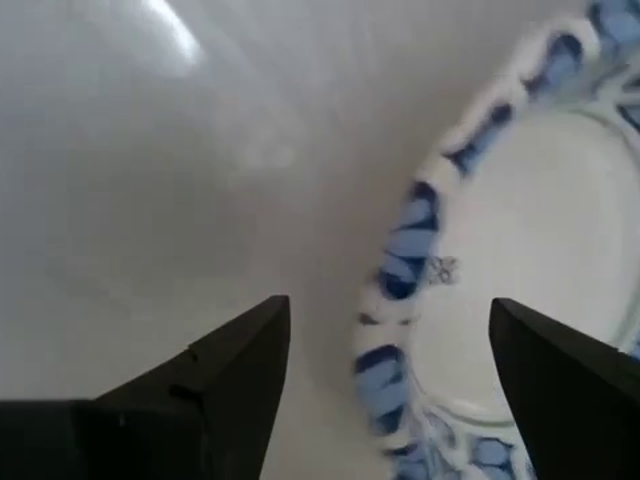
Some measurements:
1. What distance separates the point at (122,262) from the camera? Answer in a sentence.
That's 4.9 inches.
2. Is the point at (222,164) or the point at (628,256) the nearer one? Answer in a sentence.
Pretty sure it's the point at (222,164).
3. The point at (162,58) is how far from the point at (624,399)? Tell me briefly.
Approximately 5.0 inches.
4. Which is nearer to the camera, would you say: the point at (162,58) or the point at (624,399)? Answer in a sentence.
Pretty sure it's the point at (624,399).
